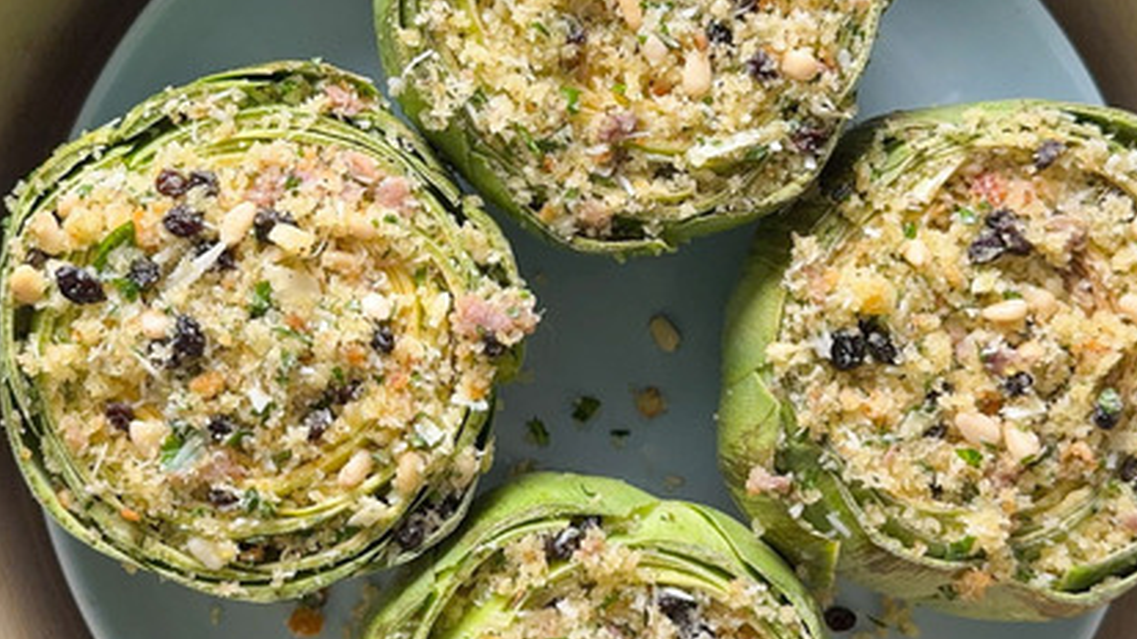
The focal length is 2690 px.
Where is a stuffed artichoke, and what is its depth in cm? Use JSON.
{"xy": [251, 334], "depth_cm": 50.4}
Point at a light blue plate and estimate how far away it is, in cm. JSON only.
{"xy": [579, 351], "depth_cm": 57.7}
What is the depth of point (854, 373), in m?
0.52
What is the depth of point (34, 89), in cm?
55.9
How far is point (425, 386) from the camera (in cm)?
51.4
